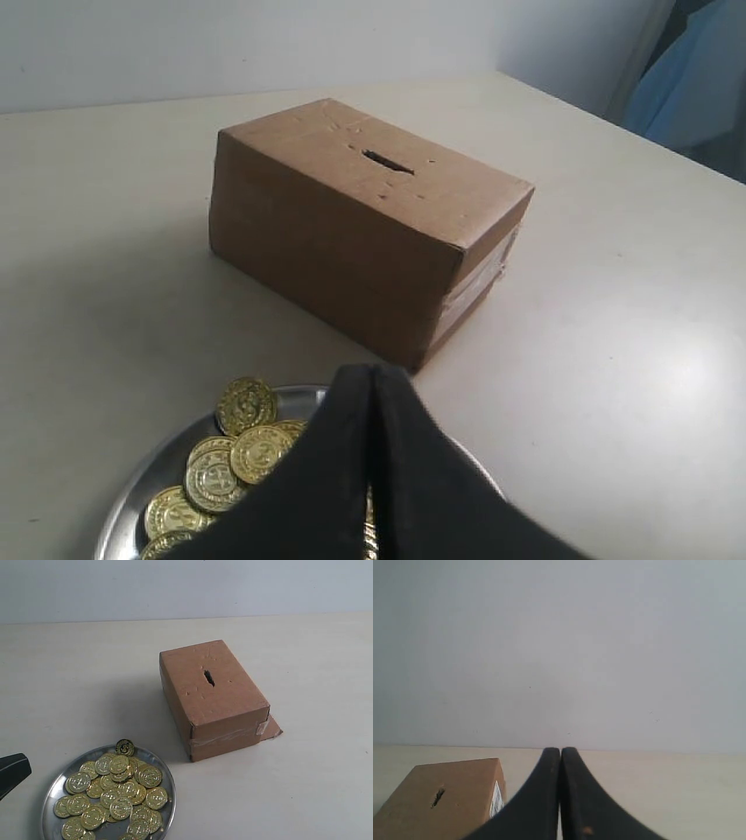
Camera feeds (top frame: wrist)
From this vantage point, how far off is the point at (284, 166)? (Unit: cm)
Somewhere near 37.3 cm.

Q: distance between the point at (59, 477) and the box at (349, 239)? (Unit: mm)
My estimate is 201 mm.

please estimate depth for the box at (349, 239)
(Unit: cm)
I'd say 36.6 cm.

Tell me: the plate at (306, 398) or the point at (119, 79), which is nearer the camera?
That's the plate at (306, 398).

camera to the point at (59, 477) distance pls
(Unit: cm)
Approximately 28.5 cm.

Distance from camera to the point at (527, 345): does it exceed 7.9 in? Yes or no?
yes

